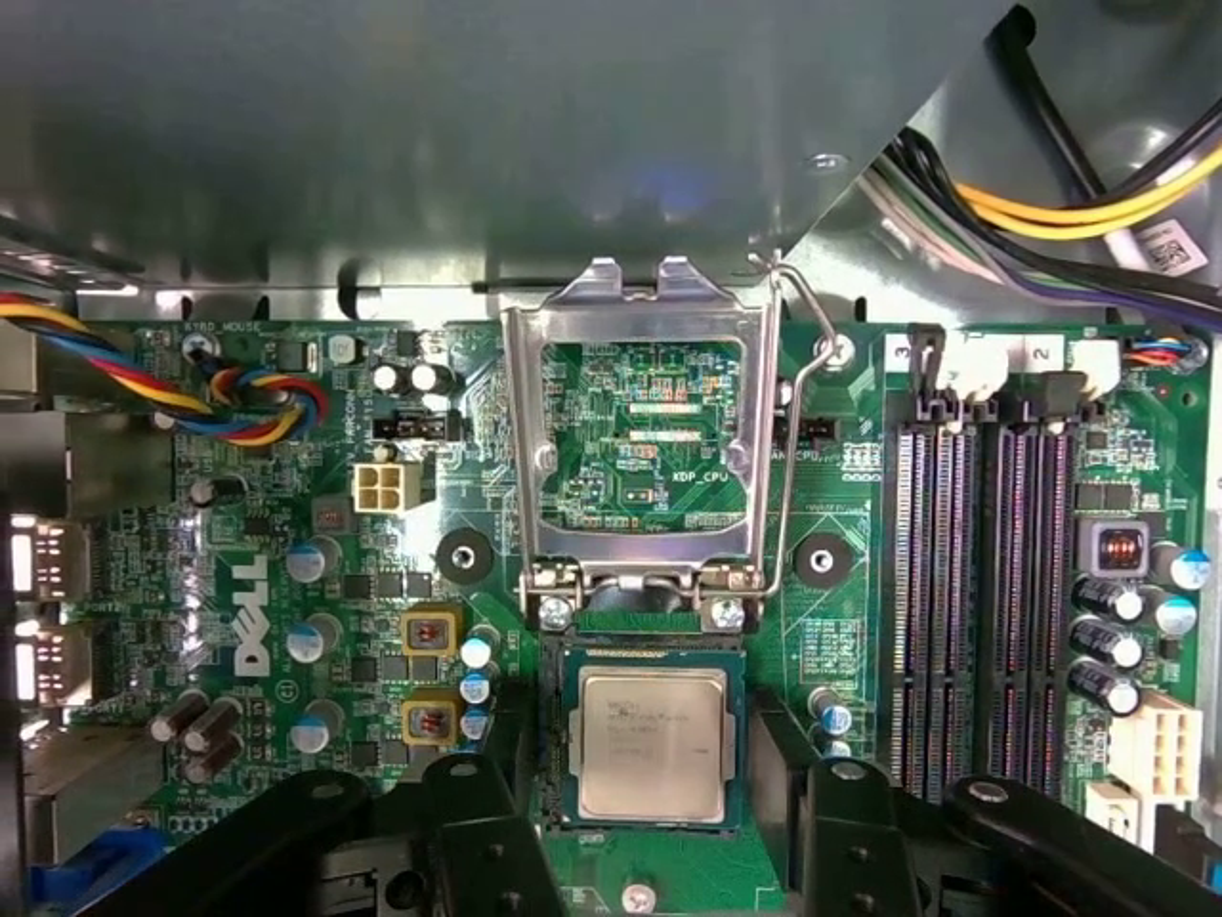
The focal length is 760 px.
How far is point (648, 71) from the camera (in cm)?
6.6
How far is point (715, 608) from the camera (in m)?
0.156
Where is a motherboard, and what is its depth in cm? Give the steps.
Pixel: (325, 602)
Edges: (62, 615), (1194, 615)
Size in the image = 1194 - 62 = 1132 px
Actual size ≈ 23.5 cm
Distance from the camera = focal length * actual size / size in the image = 760 * 23.5 / 1132 = 15.8 cm
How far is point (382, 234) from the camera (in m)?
0.120
